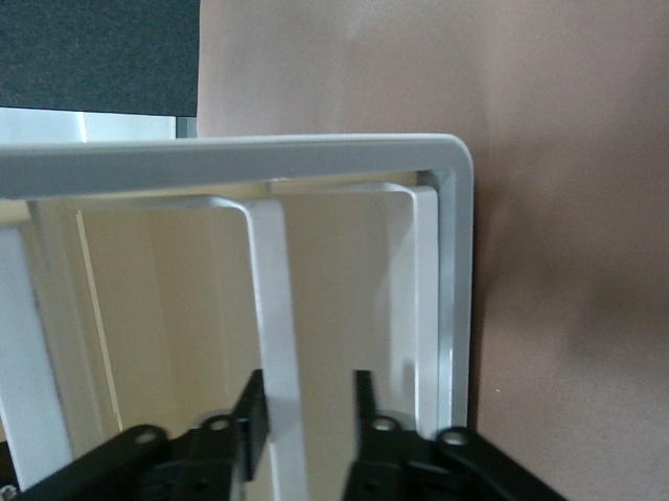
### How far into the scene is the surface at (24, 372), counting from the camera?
about 9.8 cm

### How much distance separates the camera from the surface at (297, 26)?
about 28.1 cm

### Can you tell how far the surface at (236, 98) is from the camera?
about 39.9 cm

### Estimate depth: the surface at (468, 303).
about 17.1 cm

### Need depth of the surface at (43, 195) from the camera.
about 9.0 cm

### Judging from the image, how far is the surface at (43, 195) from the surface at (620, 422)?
about 17.7 cm

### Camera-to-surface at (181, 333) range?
about 21.3 cm

